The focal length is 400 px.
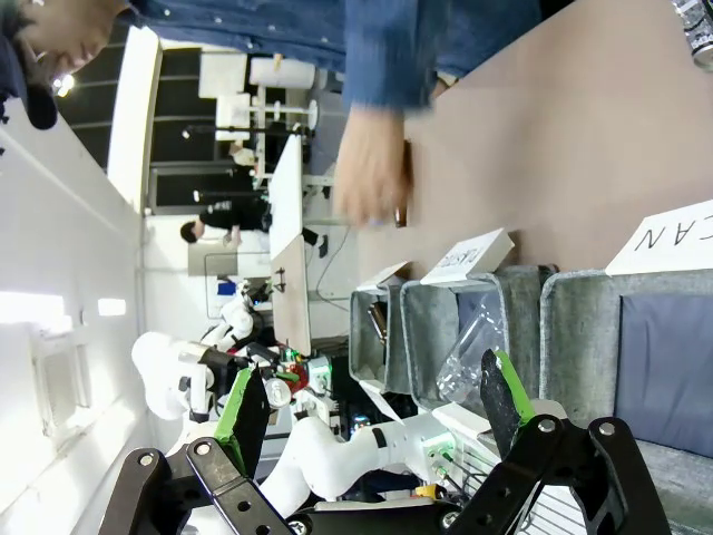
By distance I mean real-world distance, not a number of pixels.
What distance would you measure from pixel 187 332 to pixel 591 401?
223.71 inches

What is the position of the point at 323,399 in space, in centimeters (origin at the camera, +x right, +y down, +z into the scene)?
(-19.3, 63.3, 198.8)

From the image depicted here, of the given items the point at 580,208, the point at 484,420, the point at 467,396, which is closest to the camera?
the point at 580,208

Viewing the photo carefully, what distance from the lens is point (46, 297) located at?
2.24 m

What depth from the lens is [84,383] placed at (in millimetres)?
2696

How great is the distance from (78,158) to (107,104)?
10.189ft

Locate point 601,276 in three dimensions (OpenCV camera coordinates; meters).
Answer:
(0.253, 0.002, 0.377)

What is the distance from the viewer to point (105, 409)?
10.099 feet

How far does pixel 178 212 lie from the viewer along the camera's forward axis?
557.0cm

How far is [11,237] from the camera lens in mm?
1788

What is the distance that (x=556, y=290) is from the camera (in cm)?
38.3

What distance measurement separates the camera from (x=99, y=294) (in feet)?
11.03

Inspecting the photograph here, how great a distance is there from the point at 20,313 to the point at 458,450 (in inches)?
99.64

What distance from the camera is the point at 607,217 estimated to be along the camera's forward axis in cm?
40.3

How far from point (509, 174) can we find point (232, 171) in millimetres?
6096

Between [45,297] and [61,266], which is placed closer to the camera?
[45,297]

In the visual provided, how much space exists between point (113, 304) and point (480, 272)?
4.29 metres

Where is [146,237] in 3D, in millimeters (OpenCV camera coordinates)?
(-3108, -534, 5279)

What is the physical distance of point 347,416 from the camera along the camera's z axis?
6.526ft

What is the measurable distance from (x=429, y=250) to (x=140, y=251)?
5480 millimetres

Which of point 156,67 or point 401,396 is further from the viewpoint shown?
point 156,67

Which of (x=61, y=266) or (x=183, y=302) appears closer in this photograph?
(x=61, y=266)

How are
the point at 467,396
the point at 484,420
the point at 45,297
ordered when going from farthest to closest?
the point at 45,297 > the point at 467,396 > the point at 484,420
